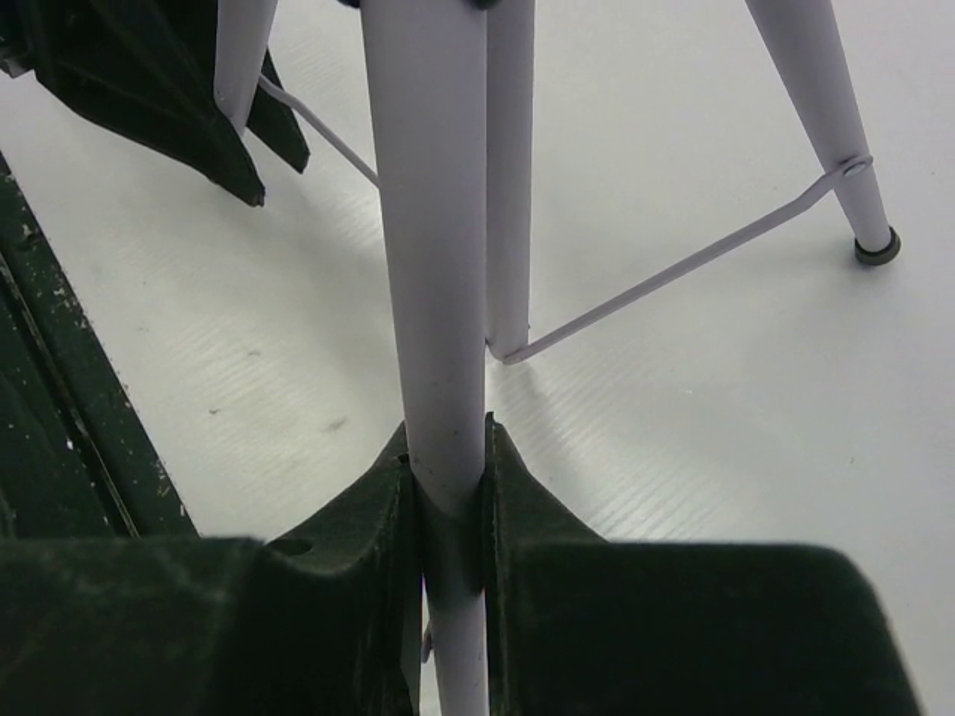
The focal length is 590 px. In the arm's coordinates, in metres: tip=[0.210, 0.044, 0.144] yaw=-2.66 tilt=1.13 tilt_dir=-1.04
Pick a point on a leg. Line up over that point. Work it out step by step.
Leg: pixel (426, 45)
Where the gripper would land: (457, 438)
Error right in the image ≈ 0.008 m (measured in the arm's xy plane; from this camera angle, the point appears left of the landing spot)
Error up in the image ≈ 0.032 m
Image right, in the arm's axes = (cos(yaw), sin(yaw)) = (cos(-2.66), sin(-2.66)) = (-0.886, -0.463)
Image up, in the arm's axes = (-sin(yaw), cos(yaw)) = (0.463, -0.886)
Move = error right × image right + error up × image up = 0.008 × (-0.886, -0.463) + 0.032 × (0.463, -0.886) = (0.008, -0.032) m
Target = tip + move = (0.210, 0.044) + (0.008, -0.032) = (0.218, 0.012) m
Distance to move = √(0.008² + (-0.032)²) = 0.033 m
Lined up before moving (within 0.02 m)? 0.033 ≥ 0.02, so no
